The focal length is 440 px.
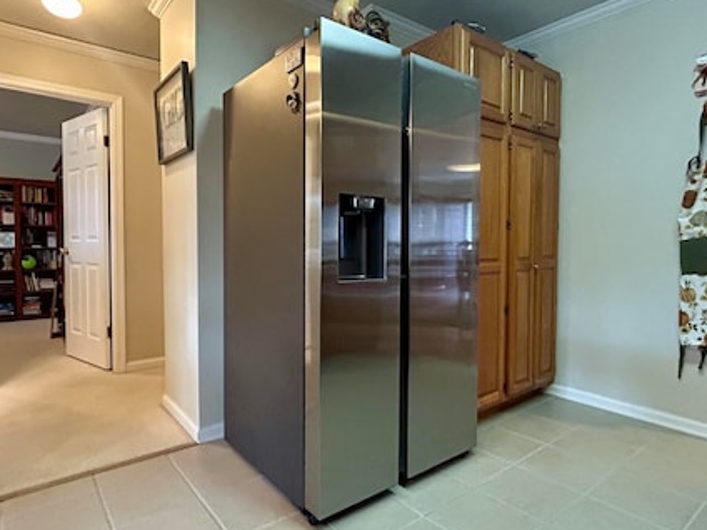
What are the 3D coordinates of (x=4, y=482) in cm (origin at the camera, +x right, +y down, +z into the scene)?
(-151, 94, 188)

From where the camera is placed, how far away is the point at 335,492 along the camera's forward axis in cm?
167

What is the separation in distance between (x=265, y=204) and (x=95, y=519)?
4.55 feet

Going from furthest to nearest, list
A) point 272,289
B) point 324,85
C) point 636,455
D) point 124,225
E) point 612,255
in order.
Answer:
1. point 124,225
2. point 612,255
3. point 636,455
4. point 272,289
5. point 324,85

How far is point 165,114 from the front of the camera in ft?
8.55

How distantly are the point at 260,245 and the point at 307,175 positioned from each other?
49cm

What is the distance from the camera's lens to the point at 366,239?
182 centimetres

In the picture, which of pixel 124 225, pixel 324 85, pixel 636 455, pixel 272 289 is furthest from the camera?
pixel 124 225

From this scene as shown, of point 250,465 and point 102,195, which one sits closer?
point 250,465

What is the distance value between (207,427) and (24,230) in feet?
17.4

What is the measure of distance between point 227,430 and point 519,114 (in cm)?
245

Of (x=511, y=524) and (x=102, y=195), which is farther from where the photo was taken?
(x=102, y=195)

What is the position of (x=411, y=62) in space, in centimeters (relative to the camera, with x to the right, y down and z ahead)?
(24, -85, 182)

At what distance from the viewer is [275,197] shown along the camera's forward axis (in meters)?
1.82

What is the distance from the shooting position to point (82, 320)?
374cm

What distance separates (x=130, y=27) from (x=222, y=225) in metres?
1.74

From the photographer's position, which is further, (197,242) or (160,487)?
(197,242)

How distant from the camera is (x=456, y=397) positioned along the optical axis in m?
2.09

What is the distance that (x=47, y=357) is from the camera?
388cm

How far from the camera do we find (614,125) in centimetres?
275

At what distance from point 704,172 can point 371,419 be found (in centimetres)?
222

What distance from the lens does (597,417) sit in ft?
8.86

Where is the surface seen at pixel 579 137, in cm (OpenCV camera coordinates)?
(148, -84, 291)
